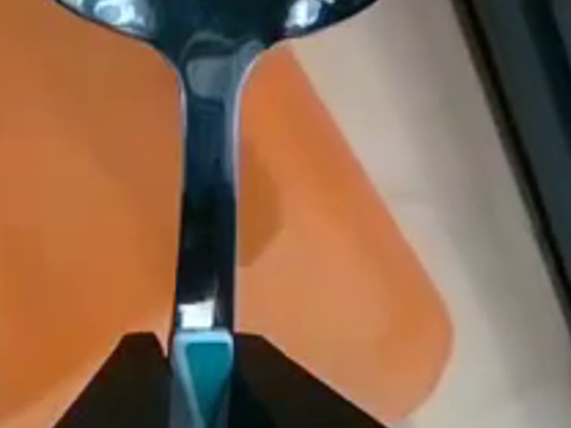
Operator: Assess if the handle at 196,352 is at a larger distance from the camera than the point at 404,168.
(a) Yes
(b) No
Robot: b
